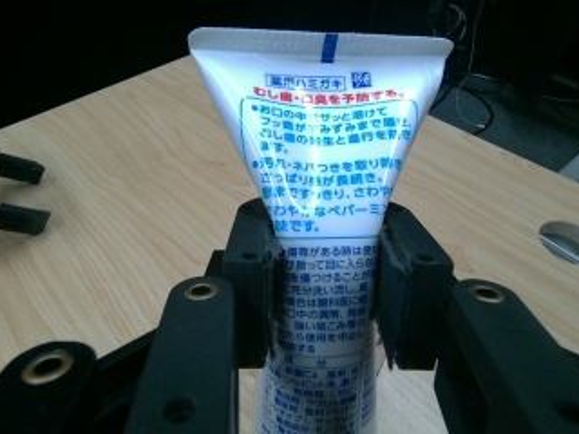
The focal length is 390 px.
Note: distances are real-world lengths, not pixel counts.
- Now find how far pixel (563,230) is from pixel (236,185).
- roughly 0.308 metres
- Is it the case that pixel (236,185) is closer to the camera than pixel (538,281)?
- no
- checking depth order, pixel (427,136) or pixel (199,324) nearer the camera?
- pixel (199,324)
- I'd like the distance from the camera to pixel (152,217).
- roughly 0.371 metres
